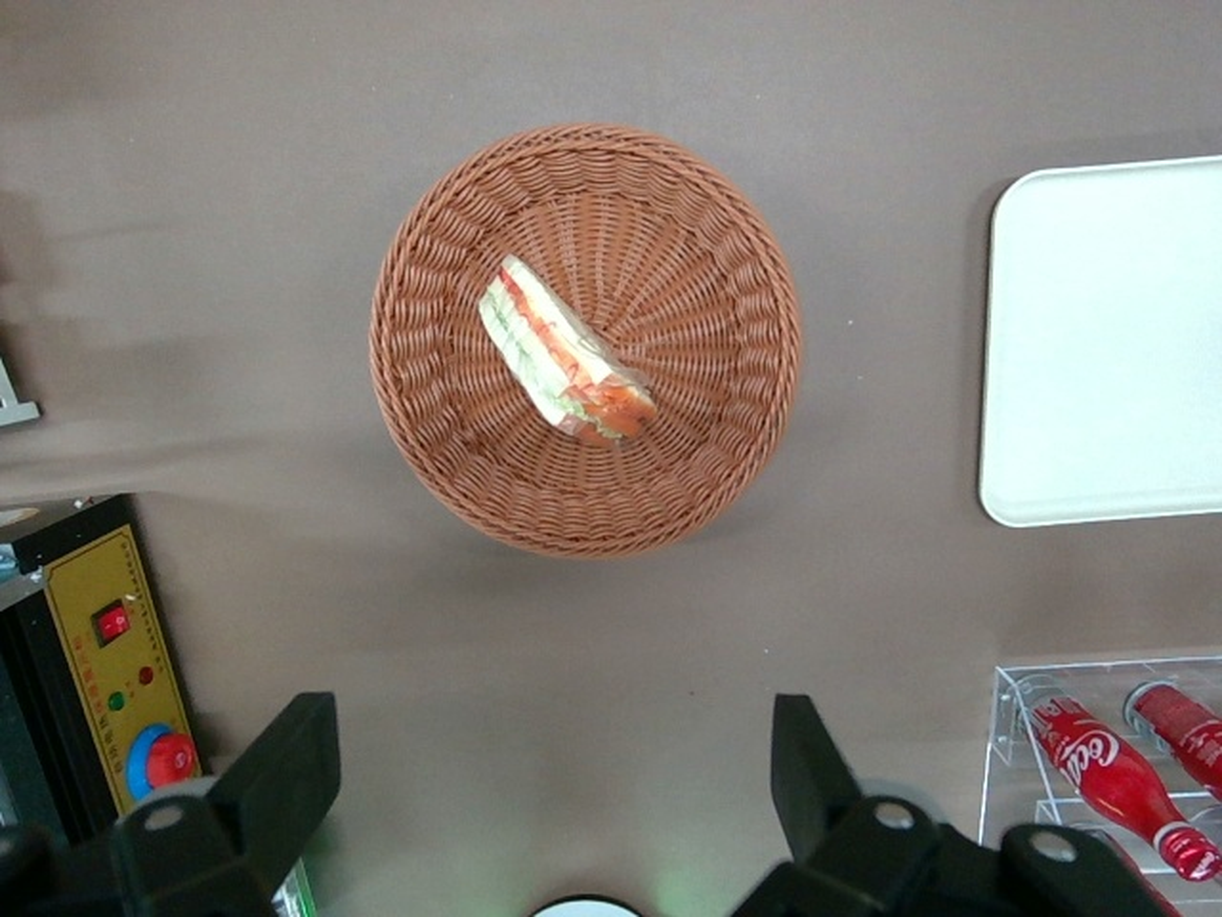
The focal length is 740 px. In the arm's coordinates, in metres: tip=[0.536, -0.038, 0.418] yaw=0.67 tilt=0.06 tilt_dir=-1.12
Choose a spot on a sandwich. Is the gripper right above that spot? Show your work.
Sandwich: pixel (566, 354)
Going straight down, the gripper lands at: (604, 414)
Gap right in the picture: about -0.020 m
Gap up in the picture: about 0.054 m
Picture right, in the arm's axes = (cos(yaw), sin(yaw)) = (cos(0.67), sin(0.67)) = (0.784, 0.621)
Picture up, in the arm's axes = (-sin(yaw), cos(yaw)) = (-0.621, 0.784)
Move = gap right * picture right + gap up * picture up = -0.020 * (0.784, 0.621) + 0.054 * (-0.621, 0.784) = (-0.049, 0.030) m
New position = tip + move = (0.536, -0.038) + (-0.049, 0.030) = (0.487, -0.008) m
Distance to move = sqrt((-0.049)^2 + 0.030^2) = 0.057 m
Lined up (within 0.02 m)? 0.057 >= 0.02, so no
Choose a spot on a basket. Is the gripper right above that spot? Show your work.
Basket: pixel (724, 247)
Going straight down, the gripper lands at: (604, 414)
Gap right in the picture: about 0.086 m
Gap up in the picture: about 0.121 m
Picture right, in the arm's axes = (cos(yaw), sin(yaw)) = (cos(0.67), sin(0.67)) = (0.784, 0.621)
Picture up, in the arm's axes = (-sin(yaw), cos(yaw)) = (-0.621, 0.784)
Move = gap right * picture right + gap up * picture up = 0.086 * (0.784, 0.621) + 0.121 * (-0.621, 0.784) = (-0.008, 0.148) m
New position = tip + move = (0.536, -0.038) + (-0.008, 0.148) = (0.528, 0.110) m
Distance to move = sqrt((-0.008)^2 + 0.148^2) = 0.148 m
Lined up (within 0.02 m)? 0.148 >= 0.02, so no
